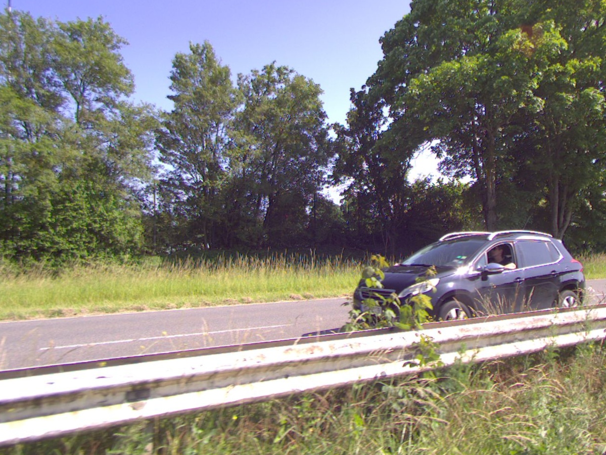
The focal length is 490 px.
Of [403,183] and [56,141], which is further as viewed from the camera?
[403,183]

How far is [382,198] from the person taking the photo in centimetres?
3048

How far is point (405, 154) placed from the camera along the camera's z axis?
23128 mm

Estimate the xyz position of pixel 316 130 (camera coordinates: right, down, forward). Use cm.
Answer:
(88, -584, 3046)

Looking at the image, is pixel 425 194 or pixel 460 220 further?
pixel 460 220

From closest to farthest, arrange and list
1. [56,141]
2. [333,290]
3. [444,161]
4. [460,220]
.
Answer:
1. [333,290]
2. [56,141]
3. [444,161]
4. [460,220]

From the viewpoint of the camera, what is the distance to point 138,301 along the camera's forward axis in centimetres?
1280

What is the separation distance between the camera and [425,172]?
123 ft

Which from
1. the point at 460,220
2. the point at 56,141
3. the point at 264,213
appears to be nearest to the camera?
the point at 56,141

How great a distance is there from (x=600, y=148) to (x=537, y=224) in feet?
18.1

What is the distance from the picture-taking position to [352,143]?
97.5 ft

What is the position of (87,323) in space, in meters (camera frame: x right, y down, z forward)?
(-4.12, 1.77, 9.61)

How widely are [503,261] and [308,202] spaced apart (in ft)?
77.6

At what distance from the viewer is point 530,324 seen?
3972 millimetres

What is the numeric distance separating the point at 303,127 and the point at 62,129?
39.1 ft

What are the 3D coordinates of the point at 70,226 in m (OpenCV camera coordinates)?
(-10.38, -0.04, 22.55)

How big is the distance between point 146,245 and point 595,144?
75.6 ft

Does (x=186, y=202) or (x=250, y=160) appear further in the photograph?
(x=250, y=160)

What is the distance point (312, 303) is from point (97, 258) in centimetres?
1509

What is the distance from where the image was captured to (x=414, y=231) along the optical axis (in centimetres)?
3433

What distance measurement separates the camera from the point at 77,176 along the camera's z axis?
959 inches

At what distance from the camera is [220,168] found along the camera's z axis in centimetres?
2903

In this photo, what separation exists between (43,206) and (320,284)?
538 inches
